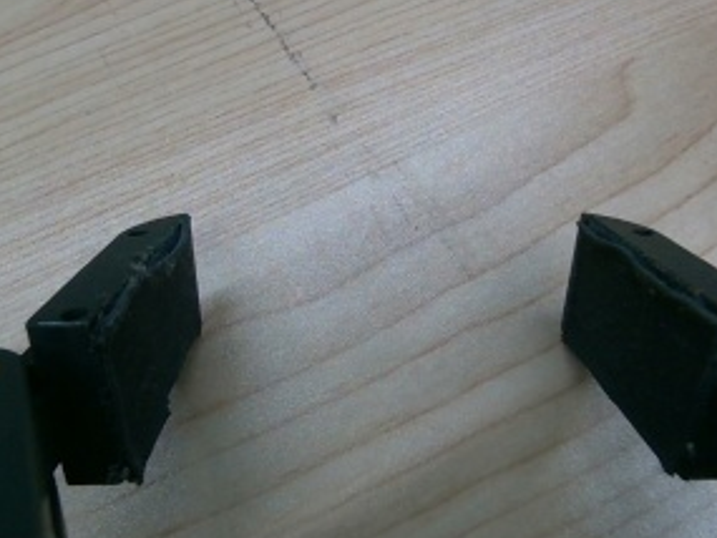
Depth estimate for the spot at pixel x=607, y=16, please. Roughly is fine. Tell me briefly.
Maybe 6 inches.
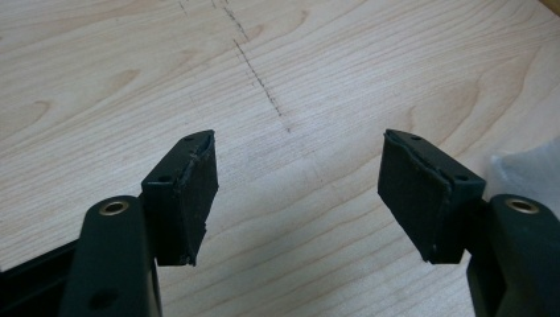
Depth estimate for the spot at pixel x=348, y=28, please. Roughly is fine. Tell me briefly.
Maybe 8 inches.
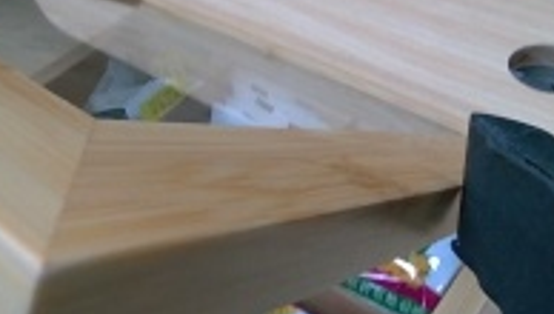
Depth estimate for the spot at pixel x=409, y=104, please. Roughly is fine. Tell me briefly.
Maybe 15 inches.
